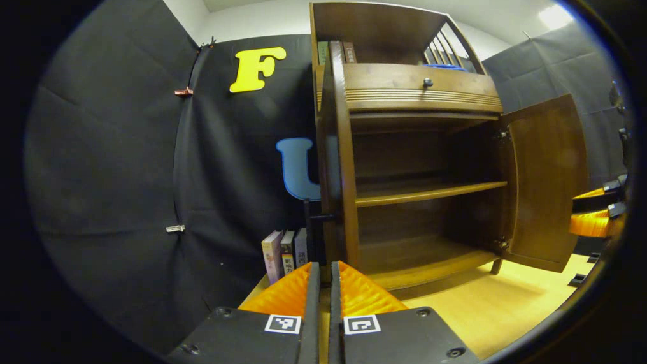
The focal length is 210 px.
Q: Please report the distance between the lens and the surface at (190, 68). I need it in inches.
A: 30.6
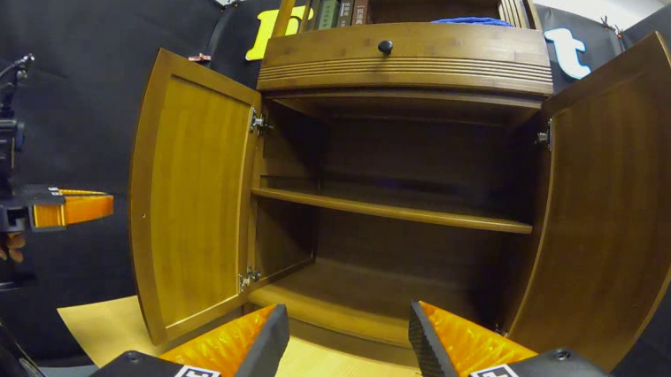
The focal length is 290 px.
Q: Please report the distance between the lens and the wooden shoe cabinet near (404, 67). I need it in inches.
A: 17.0
